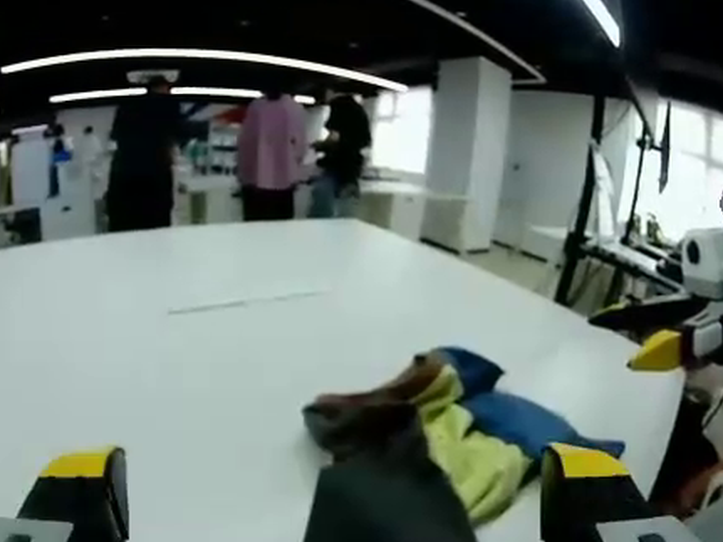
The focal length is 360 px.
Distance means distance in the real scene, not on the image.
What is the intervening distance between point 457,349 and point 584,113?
5210 millimetres

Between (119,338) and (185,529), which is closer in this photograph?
(185,529)

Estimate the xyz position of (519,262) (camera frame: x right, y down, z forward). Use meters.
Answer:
(2.203, -0.150, 4.649)

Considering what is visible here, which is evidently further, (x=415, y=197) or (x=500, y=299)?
(x=415, y=197)

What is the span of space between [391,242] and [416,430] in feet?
2.754

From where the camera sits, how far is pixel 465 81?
14.098 ft

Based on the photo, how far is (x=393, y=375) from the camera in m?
0.410

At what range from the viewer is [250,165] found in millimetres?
2137

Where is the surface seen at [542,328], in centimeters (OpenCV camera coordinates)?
(33.6, 9.8, 59.2)

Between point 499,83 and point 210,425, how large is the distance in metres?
5.333

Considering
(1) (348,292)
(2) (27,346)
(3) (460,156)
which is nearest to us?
(2) (27,346)

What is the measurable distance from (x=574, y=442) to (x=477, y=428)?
0.398 feet

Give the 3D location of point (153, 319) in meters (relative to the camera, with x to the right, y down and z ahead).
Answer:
(-0.300, 0.066, 0.450)

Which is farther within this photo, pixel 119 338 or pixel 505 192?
pixel 505 192

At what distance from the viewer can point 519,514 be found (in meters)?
0.220

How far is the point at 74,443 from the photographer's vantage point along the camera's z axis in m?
0.211

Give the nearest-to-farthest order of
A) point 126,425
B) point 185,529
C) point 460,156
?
point 185,529, point 126,425, point 460,156

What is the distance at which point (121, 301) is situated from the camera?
48.5 cm

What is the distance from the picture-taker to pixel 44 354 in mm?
312

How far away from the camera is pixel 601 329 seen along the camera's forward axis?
624mm

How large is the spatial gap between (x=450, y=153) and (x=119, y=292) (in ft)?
15.827

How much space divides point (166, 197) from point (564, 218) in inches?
184.63

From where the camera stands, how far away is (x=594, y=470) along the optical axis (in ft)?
0.233
